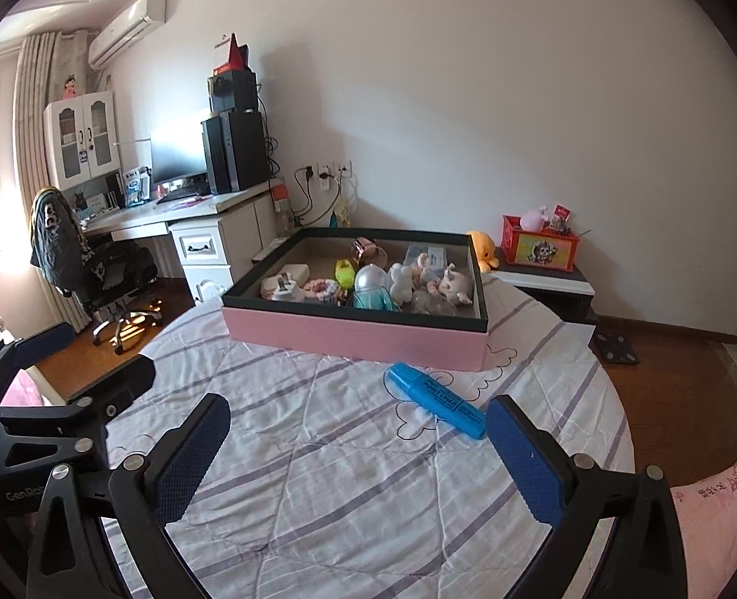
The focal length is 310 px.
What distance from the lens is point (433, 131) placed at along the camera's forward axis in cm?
121.0

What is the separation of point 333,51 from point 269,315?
56.17 inches

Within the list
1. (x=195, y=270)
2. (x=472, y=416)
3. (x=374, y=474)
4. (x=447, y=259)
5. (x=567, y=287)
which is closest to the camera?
(x=374, y=474)

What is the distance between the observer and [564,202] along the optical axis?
1.205 metres

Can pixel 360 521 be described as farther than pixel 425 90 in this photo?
No

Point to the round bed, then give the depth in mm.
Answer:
(311,467), 200 mm

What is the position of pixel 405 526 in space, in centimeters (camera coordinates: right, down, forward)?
(2.6, 14.5, 15.7)

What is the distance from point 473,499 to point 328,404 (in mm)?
146

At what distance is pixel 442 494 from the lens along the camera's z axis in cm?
17.5

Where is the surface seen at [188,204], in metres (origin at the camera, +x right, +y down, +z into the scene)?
(-0.795, -0.433, 1.146)

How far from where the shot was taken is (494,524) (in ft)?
0.486

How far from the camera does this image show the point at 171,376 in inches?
10.84

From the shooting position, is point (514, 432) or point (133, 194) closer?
point (514, 432)

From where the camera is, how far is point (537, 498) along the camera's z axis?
0.214ft

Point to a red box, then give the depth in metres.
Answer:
[541, 244], 1.139 metres

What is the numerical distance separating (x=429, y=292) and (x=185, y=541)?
349 mm

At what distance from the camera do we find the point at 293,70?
45.82 inches

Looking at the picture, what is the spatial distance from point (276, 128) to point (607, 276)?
6.286 ft

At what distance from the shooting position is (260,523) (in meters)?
0.155

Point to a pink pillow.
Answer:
(713, 515)
